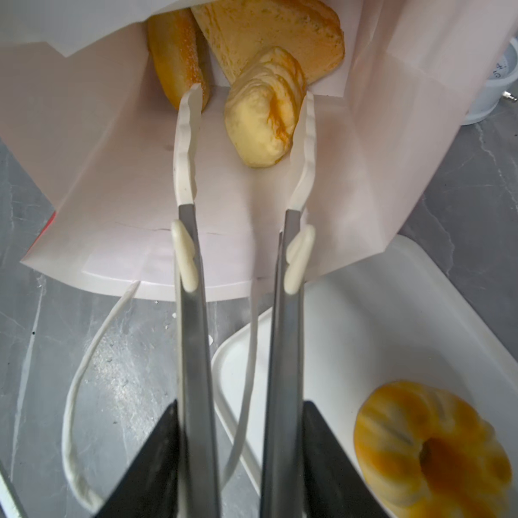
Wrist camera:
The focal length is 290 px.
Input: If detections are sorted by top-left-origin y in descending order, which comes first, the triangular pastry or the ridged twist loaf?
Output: The ridged twist loaf.
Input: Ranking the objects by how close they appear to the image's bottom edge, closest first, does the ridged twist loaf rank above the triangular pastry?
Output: Yes.
